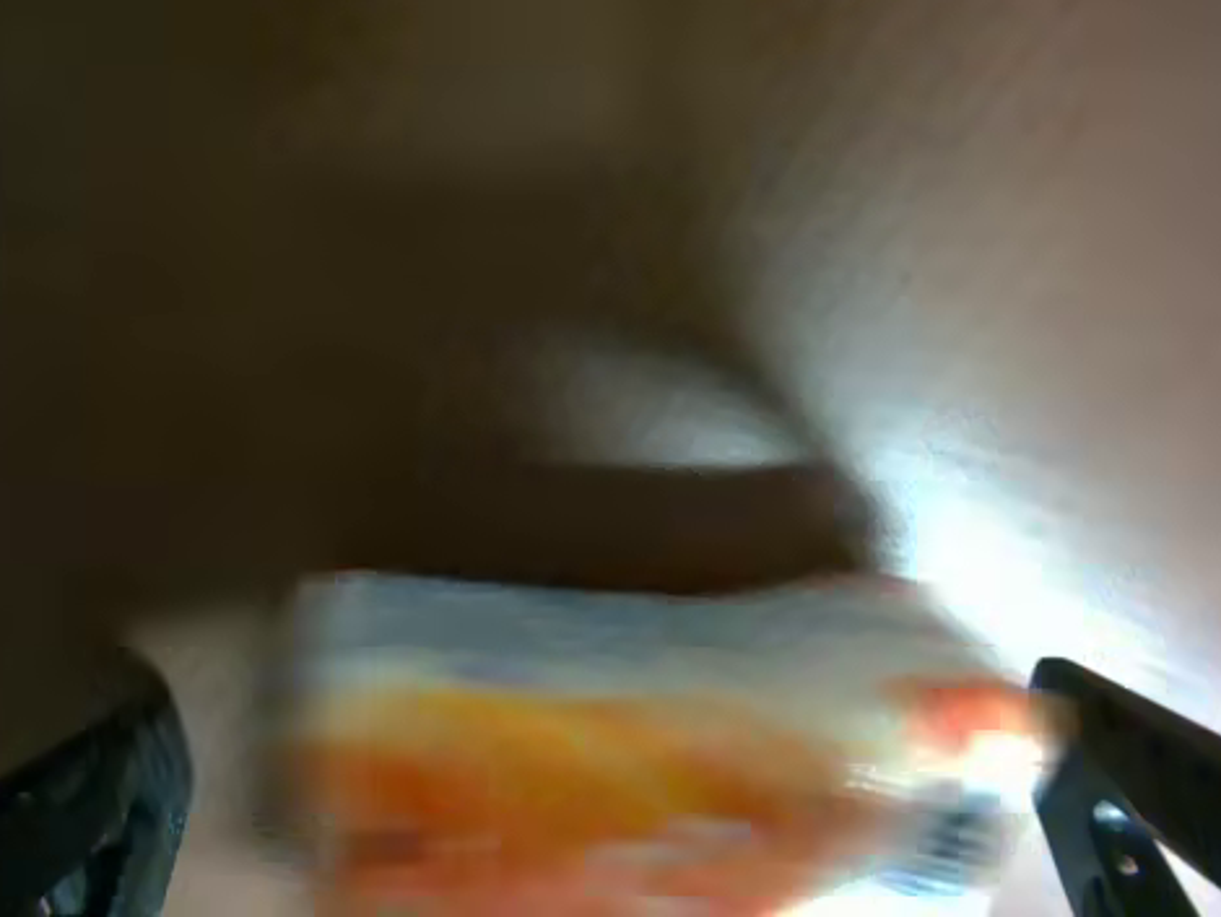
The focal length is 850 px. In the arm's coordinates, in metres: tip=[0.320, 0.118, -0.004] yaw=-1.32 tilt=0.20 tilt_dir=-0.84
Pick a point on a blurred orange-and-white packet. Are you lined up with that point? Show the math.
Blurred orange-and-white packet: at (611, 739)
Spot straight below the gripper: (575, 755)
Offset right in the picture ≈ 0.002 m
Offset up in the picture ≈ 0.010 m
Picture right, in the arm's axes = (cos(yaw), sin(yaw)) = (cos(-1.32), sin(-1.32)) = (0.248, -0.969)
Picture up, in the arm's axes = (-sin(yaw), cos(yaw)) = (0.969, 0.248)
Move = offset right × picture right + offset up × picture up = 0.002 × (0.248, -0.969) + 0.010 × (0.969, 0.248) = (0.010, 0.001) m
Target = tip + move = (0.320, 0.118) + (0.010, 0.001) = (0.330, 0.119) m
Length of the move = √(0.010² + 0.001²) = 0.010 m
Lined up (within 0.02 m)? 0.010 < 0.02, so yes
